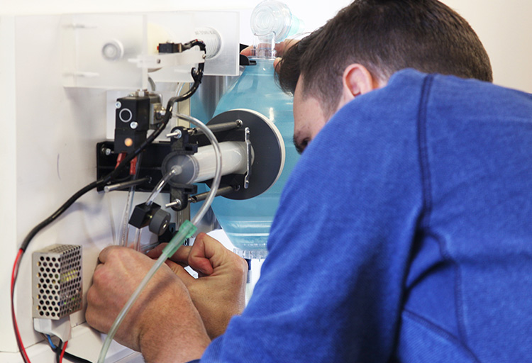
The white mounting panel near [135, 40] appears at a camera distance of 31.5 inches.
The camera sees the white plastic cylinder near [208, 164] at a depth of 33.7 inches.
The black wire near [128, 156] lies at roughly 32.0 inches from the camera.
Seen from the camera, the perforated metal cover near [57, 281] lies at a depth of 31.2 inches.
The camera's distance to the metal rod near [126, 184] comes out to 33.4 inches.
